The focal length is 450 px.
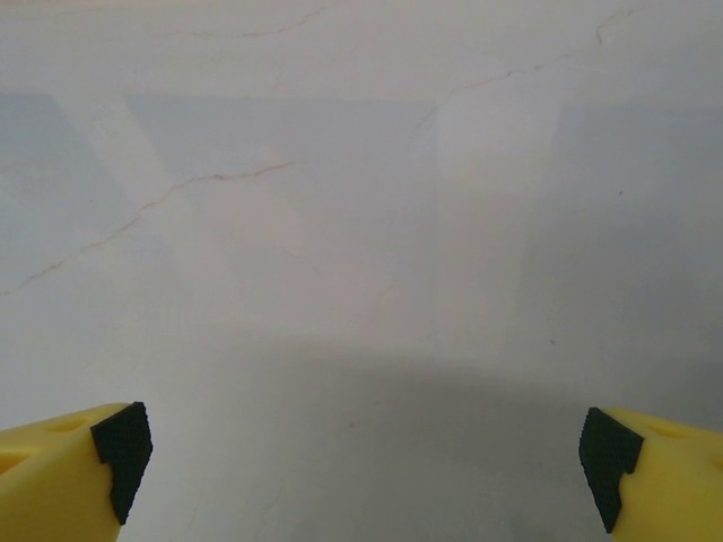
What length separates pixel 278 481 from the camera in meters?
0.15

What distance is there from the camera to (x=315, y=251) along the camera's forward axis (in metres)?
0.21

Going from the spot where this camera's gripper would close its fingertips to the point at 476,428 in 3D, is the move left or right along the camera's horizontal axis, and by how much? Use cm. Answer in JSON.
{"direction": "right", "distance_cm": 3.8}

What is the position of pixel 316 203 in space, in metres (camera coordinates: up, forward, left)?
(0.034, 0.226, 0.022)

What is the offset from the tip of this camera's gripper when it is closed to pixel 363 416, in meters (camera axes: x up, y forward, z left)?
(-0.018, 0.065, 0.000)

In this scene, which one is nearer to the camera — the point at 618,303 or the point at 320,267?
the point at 618,303

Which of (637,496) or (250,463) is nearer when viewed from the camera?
(637,496)

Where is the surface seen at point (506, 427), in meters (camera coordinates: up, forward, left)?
(-0.053, 0.149, -0.050)

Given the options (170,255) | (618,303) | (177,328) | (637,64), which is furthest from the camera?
(637,64)

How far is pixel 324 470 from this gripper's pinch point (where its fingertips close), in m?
0.07

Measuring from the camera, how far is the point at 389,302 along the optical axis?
18.5 centimetres

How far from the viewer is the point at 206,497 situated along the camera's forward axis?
150mm

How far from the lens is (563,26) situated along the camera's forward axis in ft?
0.96

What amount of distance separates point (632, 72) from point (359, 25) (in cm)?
19.1

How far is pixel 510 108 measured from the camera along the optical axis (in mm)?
250

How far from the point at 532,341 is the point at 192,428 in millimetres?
131

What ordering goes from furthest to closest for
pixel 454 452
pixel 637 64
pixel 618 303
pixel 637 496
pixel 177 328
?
pixel 637 64 > pixel 177 328 > pixel 618 303 > pixel 454 452 > pixel 637 496

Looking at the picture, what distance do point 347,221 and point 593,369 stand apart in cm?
12.2

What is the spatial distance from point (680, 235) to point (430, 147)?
12.2cm

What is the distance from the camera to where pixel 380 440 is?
15.3cm

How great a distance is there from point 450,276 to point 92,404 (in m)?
0.15

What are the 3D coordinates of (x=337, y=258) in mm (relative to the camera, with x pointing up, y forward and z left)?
(6, 203, 10)

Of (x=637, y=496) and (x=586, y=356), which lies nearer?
(x=637, y=496)

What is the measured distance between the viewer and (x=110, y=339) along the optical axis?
0.20 metres

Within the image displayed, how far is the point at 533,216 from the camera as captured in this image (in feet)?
0.66

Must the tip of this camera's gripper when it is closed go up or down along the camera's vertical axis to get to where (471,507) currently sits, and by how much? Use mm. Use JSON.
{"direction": "down", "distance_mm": 40}

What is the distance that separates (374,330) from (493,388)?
50mm
